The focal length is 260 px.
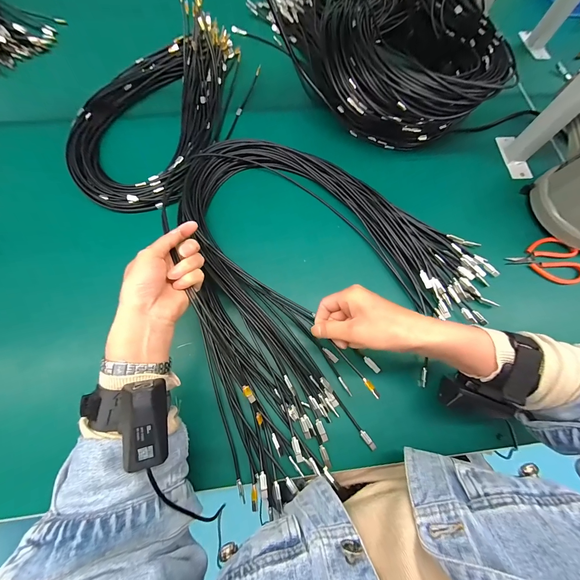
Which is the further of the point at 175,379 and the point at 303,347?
the point at 303,347

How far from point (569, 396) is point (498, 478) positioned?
0.101 meters

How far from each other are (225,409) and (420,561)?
0.234 m

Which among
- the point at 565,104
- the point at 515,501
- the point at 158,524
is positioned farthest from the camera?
the point at 565,104

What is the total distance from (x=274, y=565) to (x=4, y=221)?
767 millimetres

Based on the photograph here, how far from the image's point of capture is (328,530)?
8.18 inches

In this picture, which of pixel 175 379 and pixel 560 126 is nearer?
pixel 175 379

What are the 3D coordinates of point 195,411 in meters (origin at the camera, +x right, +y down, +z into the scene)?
(-0.138, 0.176, 0.373)

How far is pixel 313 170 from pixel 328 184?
3.9 cm

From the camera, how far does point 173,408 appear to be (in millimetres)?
268

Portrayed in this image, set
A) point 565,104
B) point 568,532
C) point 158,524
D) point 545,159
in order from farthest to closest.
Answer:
point 545,159
point 565,104
point 158,524
point 568,532

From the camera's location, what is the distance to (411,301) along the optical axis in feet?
1.263

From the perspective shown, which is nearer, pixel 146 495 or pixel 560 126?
pixel 146 495

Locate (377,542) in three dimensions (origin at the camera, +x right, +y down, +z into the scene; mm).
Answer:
(69, 200, 203)

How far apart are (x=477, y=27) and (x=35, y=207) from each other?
0.951 meters

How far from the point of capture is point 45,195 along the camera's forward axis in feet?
2.023

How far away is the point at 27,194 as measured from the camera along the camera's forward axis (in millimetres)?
585

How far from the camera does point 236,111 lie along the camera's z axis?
1.676 feet

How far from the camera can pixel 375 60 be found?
382 millimetres

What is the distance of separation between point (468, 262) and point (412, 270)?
91mm

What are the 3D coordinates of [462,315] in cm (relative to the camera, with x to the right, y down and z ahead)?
(25.2, 3.7, 37.4)

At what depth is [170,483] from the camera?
0.800 feet

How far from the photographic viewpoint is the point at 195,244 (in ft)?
0.948
